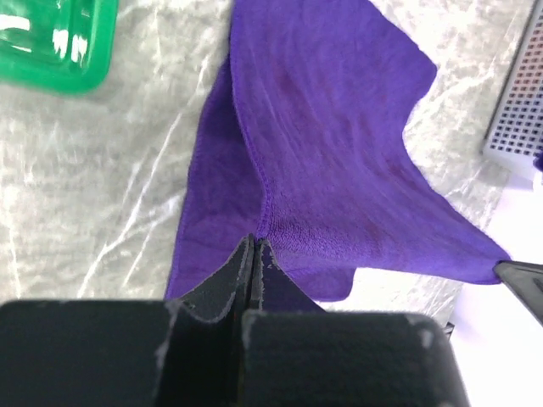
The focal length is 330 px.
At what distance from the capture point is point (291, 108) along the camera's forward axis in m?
0.289

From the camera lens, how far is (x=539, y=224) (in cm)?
66.7

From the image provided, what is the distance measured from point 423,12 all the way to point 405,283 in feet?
1.372

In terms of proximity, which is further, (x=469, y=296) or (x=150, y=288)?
(x=469, y=296)

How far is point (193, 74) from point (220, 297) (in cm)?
22.0

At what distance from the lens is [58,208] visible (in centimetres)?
23.5

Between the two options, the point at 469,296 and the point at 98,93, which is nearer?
the point at 98,93

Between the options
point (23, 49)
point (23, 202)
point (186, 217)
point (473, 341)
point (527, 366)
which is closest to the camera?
point (23, 49)

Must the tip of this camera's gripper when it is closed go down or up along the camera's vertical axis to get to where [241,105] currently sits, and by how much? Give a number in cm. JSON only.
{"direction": "up", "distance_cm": 9.6}

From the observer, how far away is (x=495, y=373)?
72.8 cm

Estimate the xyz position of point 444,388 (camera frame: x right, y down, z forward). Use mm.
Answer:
(15, 16, 29)

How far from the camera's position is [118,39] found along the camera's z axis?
0.724ft

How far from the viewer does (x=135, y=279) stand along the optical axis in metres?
0.288

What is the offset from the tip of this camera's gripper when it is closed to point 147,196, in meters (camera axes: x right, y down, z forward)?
(-0.094, -0.025, 0.119)

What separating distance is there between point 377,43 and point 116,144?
0.278 meters

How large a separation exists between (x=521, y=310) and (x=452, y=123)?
0.466m

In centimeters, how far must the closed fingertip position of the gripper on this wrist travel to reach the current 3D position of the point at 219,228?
16.7

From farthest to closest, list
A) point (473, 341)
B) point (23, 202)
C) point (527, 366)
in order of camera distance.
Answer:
1. point (473, 341)
2. point (527, 366)
3. point (23, 202)

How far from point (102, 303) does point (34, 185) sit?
237 millimetres

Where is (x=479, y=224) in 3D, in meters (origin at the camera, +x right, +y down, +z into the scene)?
(0.438, 0.039, 0.688)

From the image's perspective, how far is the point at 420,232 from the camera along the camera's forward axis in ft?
0.953

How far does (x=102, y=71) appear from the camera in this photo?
169 millimetres

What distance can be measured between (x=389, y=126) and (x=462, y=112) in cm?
18.5

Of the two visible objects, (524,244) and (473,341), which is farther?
(473,341)

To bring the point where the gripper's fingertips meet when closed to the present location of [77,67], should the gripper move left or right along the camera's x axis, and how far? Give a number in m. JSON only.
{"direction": "left", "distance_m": 0.092}

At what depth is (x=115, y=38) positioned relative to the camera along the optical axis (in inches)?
8.66

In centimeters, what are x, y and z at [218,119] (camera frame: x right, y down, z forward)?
(-4.3, -7.1, 27.6)
